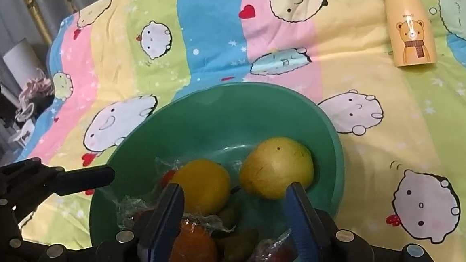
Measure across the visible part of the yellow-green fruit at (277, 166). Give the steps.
Actual size ≈ 6.6 cm
Endpoints: (240, 183), (310, 153)
Size in the image = √((310 − 240)² + (183 − 153)²) = 76 px
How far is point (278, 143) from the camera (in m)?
0.202
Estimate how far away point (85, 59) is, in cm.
50.9
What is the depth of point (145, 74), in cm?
49.1
